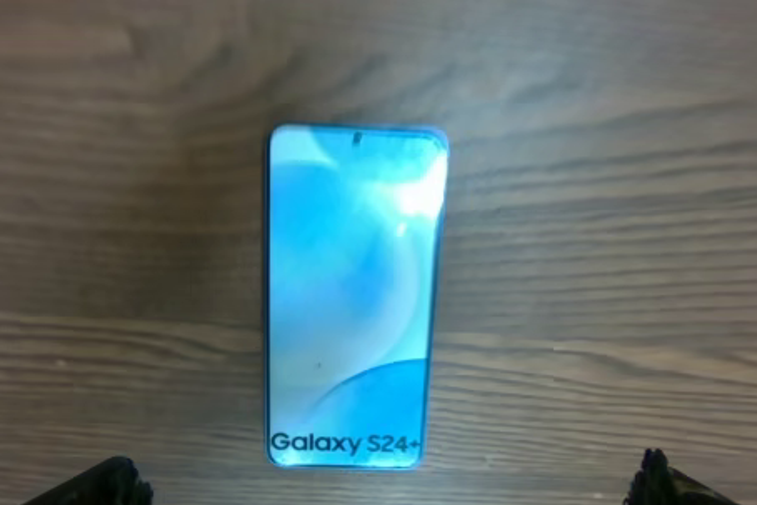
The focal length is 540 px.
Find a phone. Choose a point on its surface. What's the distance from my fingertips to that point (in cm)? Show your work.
Where the fingertips would meet: pixel (389, 489), depth ≈ 9.5 cm
Phone: pixel (354, 202), depth ≈ 23.0 cm
Forward = object depth - fingertip depth = 23.0 - 9.5 = 13.5 cm
Right of the fingertips ≈ -1.6 cm
Down from the fingertips ≈ -7.4 cm
Straight-line distance = √(forward² + right² + down²) = √(13.5² + (-1.6)² + (-7.4)²) = 15.5 cm
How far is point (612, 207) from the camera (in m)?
0.25
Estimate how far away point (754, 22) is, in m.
0.23
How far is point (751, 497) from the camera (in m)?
0.29
